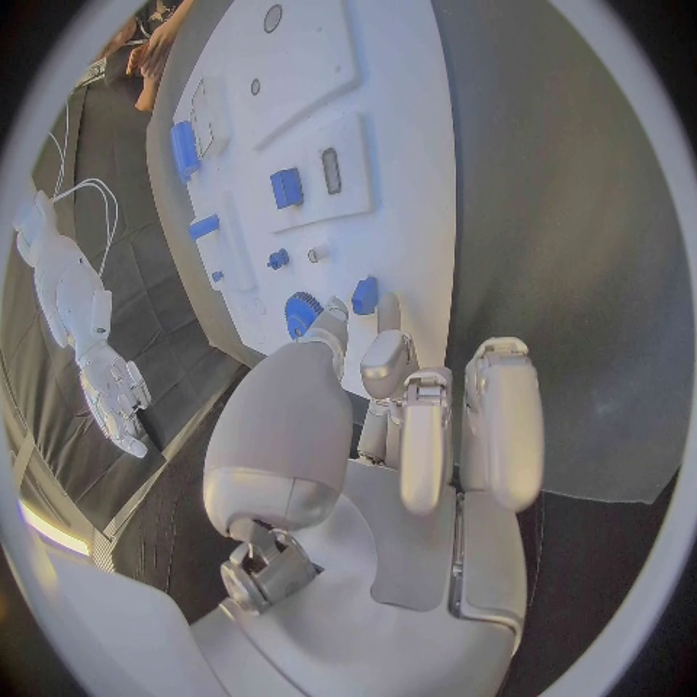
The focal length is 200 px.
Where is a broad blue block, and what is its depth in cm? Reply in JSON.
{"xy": [286, 185], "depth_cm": 11.5}
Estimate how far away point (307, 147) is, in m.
0.106
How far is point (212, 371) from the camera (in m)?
1.157
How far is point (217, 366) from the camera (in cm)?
118.3
